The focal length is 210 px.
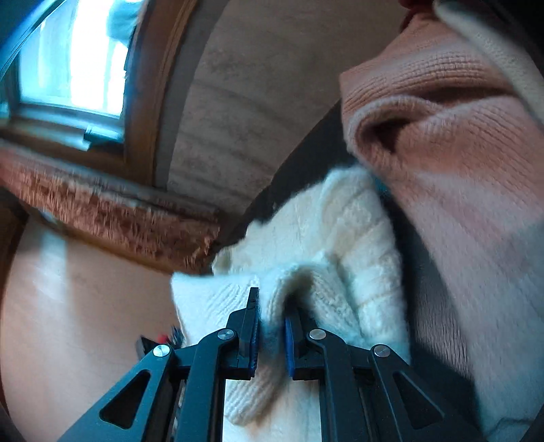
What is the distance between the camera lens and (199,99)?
0.407 m

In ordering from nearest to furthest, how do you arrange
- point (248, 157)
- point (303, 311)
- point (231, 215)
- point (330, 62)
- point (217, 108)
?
1. point (303, 311)
2. point (330, 62)
3. point (217, 108)
4. point (248, 157)
5. point (231, 215)

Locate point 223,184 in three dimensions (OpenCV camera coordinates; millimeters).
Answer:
(-161, -168, 672)

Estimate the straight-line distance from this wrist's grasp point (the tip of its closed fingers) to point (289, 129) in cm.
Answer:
44.6

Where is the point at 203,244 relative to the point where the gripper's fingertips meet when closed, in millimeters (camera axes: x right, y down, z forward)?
(-254, -3, 616)

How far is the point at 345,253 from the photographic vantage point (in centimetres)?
10.2

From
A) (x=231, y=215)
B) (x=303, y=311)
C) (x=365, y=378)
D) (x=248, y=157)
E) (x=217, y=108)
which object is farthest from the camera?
(x=231, y=215)

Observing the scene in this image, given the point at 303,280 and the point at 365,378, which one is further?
the point at 303,280

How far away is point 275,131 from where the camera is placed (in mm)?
477

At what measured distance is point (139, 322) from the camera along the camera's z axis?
1.313m

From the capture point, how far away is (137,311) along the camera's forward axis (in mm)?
1344

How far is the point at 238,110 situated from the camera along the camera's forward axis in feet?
1.414

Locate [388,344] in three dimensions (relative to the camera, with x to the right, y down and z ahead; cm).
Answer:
(5.0, 4.7, 7.1)

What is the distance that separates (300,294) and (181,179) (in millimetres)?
678

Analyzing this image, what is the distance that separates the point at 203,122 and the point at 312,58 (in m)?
0.318

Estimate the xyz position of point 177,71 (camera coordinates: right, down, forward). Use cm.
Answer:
(-21.3, -37.2, 33.1)

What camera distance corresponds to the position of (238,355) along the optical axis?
0.232ft

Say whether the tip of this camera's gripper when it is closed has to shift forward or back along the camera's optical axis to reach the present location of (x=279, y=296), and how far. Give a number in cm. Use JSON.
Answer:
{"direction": "back", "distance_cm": 3.2}

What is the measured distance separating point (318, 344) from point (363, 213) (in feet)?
0.208

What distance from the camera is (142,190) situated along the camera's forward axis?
60.5 cm

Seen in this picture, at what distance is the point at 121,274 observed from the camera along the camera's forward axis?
55.04 inches

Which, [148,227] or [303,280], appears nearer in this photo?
[303,280]

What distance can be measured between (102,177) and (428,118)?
2.746ft

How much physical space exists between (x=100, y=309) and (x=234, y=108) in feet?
5.632

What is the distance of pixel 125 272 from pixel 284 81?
1774mm

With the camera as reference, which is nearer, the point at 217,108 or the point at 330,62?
the point at 330,62

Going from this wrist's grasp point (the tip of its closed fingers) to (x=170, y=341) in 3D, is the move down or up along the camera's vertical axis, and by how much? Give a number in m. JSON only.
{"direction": "down", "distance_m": 0.199}
